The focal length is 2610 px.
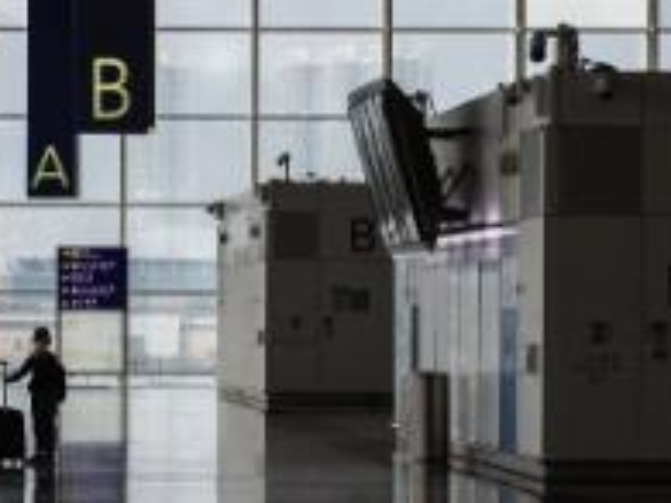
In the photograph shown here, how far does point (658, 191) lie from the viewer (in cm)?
2382

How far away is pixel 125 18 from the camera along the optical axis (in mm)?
24398

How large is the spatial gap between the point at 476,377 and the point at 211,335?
95.9 feet

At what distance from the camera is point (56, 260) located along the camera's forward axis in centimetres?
4880

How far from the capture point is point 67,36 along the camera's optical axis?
32831 mm

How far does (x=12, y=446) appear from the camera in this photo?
24863 millimetres

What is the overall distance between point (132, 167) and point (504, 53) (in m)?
7.37

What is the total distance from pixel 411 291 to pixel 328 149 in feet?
70.6

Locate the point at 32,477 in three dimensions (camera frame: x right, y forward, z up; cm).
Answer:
(-278, 2382, -207)

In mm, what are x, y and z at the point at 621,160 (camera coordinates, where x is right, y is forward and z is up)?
(2530, 23721, 806)

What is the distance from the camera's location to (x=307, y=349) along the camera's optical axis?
4209 centimetres

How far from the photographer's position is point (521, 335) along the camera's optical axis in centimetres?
2419

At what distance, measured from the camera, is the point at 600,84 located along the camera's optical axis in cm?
2346

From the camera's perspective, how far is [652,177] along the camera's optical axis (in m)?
23.8

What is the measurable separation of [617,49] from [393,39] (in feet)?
14.5

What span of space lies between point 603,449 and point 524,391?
3.08ft

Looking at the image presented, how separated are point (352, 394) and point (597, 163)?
18989 millimetres

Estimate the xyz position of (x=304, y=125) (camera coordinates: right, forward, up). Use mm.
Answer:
(-596, 49872, 2382)
